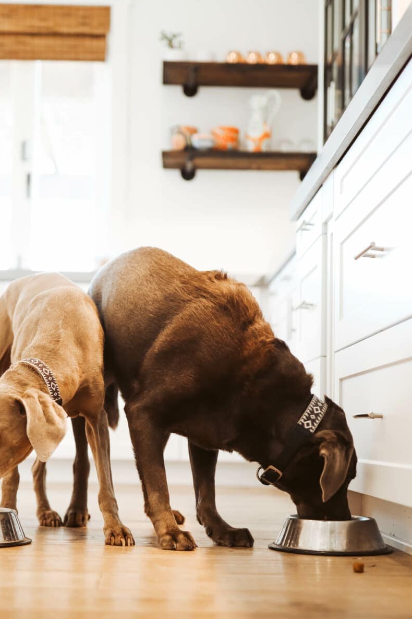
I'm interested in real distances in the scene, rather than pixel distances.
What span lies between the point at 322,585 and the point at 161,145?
4790 mm

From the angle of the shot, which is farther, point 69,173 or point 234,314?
point 69,173

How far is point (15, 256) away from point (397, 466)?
4400 millimetres

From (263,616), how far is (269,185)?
4965 mm

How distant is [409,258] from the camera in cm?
209

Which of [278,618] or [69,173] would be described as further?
[69,173]

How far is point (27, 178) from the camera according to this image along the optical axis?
6234mm

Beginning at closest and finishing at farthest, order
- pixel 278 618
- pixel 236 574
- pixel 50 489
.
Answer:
pixel 278 618 → pixel 236 574 → pixel 50 489

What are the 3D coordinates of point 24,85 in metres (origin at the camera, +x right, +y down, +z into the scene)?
(-1.29, -1.58, 6.28)

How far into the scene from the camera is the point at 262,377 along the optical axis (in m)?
2.46

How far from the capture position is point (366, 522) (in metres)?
2.28

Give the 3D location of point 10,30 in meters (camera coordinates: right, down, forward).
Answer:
(-1.36, -1.93, 6.15)

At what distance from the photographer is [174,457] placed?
5464 mm

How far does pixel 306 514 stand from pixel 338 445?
27 cm

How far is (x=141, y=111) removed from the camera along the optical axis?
20.4 ft

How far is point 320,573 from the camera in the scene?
1929 mm

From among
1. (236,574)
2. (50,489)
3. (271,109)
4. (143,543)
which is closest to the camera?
(236,574)

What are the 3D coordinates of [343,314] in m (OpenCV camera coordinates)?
(0.44, 0.02, 2.88)

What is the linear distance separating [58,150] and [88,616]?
528 centimetres

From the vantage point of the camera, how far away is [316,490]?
95.9 inches

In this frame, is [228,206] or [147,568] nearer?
[147,568]

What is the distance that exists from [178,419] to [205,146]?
3.74 m

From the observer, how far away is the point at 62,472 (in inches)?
220
